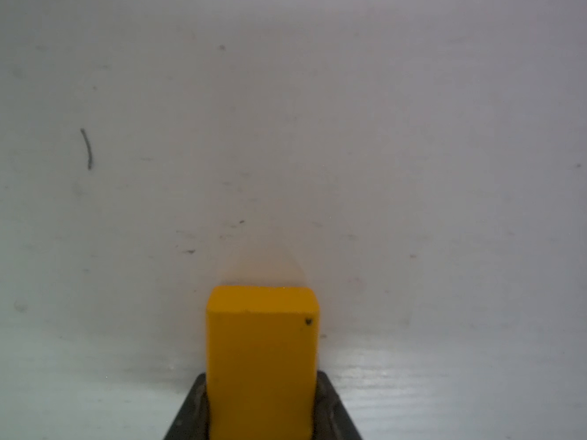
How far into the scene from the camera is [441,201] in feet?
0.29

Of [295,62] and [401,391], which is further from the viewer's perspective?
[401,391]

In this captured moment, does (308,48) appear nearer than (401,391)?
Yes

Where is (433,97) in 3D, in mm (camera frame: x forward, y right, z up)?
(81, 36, 30)

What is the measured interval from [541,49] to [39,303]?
154mm

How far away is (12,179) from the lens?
77mm

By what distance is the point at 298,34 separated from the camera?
7.6 centimetres

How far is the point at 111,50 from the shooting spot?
73mm

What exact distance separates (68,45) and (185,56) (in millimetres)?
31

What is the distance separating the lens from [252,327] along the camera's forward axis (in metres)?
0.07

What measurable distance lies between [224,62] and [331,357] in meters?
0.09

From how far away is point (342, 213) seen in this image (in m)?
0.09

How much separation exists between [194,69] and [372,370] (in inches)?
3.91

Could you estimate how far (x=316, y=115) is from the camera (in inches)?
3.17

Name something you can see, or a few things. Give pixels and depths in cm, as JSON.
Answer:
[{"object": "amber block", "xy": [262, 347], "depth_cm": 7.6}]

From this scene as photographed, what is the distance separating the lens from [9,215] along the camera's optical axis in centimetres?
7.9

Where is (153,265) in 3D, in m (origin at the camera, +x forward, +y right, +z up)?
(0.086, -0.043, -0.013)
